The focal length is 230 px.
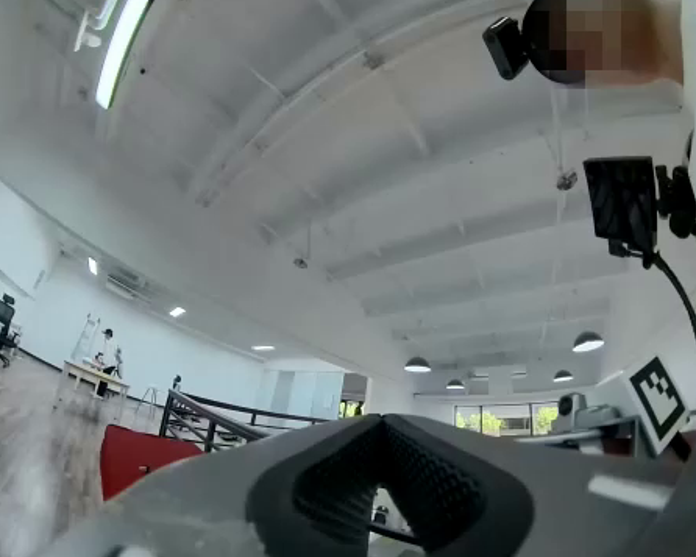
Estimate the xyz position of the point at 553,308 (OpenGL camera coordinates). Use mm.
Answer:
(4116, -547, -3722)

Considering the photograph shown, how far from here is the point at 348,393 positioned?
5890 mm

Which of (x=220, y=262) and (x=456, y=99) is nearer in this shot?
(x=456, y=99)

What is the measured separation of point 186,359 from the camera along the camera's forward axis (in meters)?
5.68

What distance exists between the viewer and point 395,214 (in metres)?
2.92

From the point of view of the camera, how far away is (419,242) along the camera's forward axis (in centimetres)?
338.3

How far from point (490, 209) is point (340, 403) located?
5.67 m

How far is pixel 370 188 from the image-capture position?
8.233 ft

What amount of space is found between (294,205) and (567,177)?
9.403 ft

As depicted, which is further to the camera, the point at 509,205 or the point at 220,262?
the point at 220,262

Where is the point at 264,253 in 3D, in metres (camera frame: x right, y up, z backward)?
(-1.289, 0.391, -3.590)

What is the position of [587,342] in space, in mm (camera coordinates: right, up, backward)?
(3344, -858, -2278)

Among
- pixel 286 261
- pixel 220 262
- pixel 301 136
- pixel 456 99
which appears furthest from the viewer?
pixel 286 261

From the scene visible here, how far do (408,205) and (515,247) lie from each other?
1731 millimetres

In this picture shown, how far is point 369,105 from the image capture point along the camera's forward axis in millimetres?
1801

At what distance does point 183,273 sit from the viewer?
260.3 cm

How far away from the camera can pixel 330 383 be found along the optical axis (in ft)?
19.43

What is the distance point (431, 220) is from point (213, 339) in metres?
6.65

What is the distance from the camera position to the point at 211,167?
93.77 inches

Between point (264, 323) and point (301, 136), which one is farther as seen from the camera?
point (264, 323)

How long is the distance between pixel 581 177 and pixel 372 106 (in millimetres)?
2335

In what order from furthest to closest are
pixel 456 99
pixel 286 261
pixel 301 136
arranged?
pixel 286 261 → pixel 301 136 → pixel 456 99

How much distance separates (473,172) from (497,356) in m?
5.47
